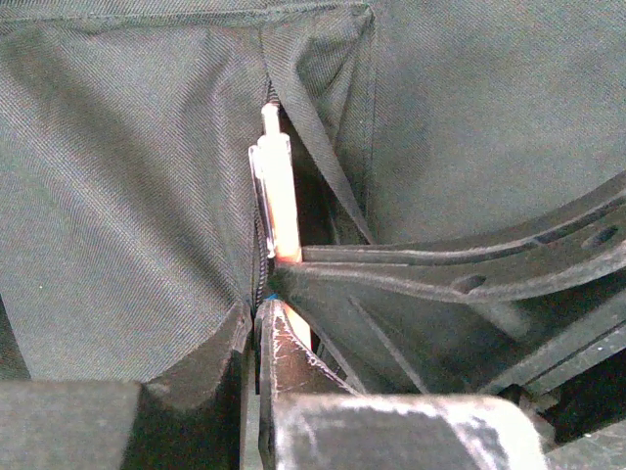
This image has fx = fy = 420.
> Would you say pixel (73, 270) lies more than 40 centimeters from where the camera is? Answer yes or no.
no
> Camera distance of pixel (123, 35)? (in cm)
17.3 centimeters.
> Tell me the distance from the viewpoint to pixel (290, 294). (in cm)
Roughly 16.6 centimeters from the viewpoint.
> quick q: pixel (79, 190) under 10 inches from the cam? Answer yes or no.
yes
